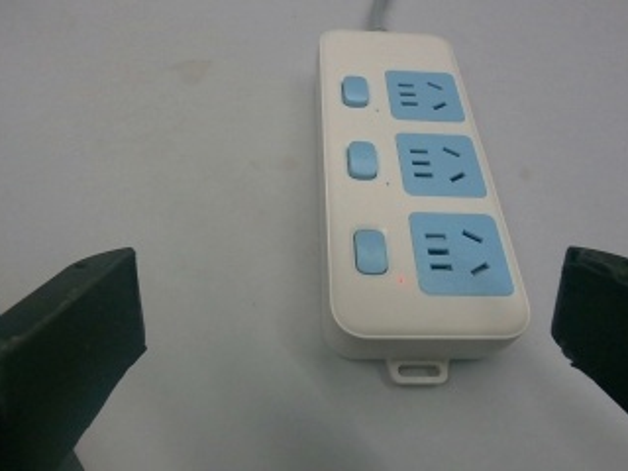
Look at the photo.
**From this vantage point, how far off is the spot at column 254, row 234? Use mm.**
Roughly 188 mm.

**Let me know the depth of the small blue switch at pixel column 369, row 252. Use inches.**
Approximately 6.0 in.

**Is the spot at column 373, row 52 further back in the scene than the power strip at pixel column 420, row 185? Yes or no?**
Yes.

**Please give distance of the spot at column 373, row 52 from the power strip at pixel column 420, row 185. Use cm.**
~8.5 cm

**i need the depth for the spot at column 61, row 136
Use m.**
0.209 m from the camera.

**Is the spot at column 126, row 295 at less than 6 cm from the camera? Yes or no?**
No.

